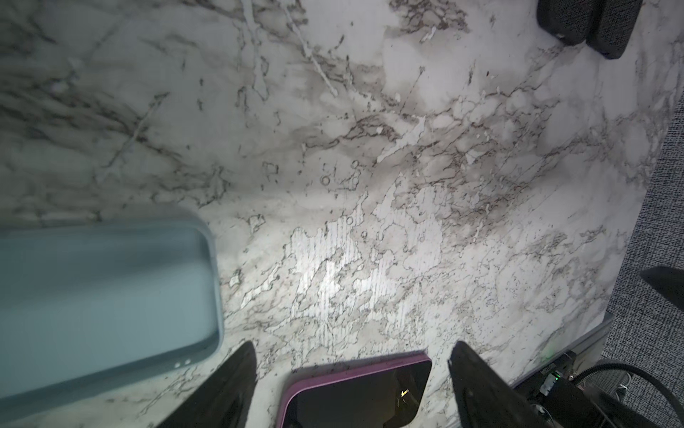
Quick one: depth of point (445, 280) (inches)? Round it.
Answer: 9
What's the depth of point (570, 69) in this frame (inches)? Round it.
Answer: 9
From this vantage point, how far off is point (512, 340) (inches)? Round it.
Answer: 13
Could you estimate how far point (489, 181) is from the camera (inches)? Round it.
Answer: 9
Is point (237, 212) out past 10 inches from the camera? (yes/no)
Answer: No
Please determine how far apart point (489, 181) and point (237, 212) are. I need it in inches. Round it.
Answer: 8
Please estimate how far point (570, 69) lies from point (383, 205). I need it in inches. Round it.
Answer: 10
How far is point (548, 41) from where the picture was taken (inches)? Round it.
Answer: 8
